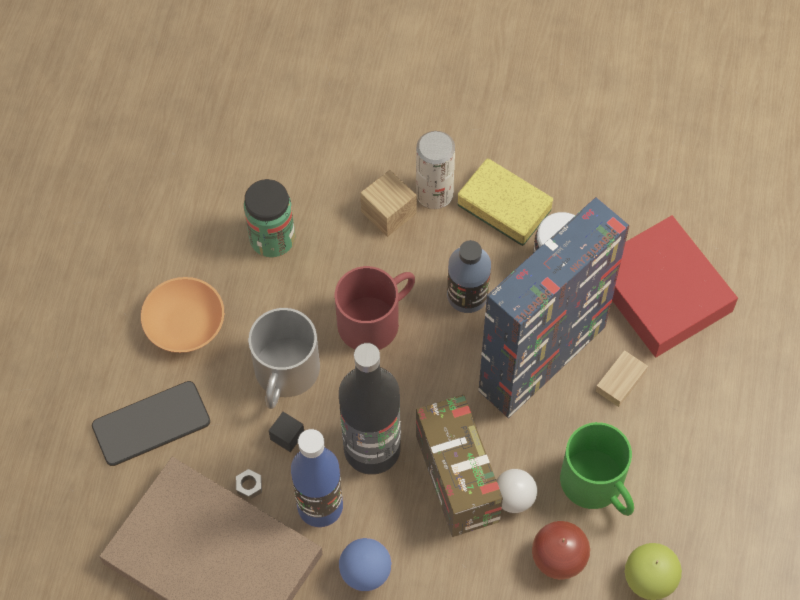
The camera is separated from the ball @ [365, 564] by 216 cm.
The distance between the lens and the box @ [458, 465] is 219 cm.
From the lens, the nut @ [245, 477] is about 227 cm away.
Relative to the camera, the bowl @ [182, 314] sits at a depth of 238 cm.
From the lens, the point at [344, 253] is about 243 cm away.
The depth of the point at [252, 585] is 218 cm.
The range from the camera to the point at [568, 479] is 222 cm.
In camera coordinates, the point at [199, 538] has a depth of 221 cm.
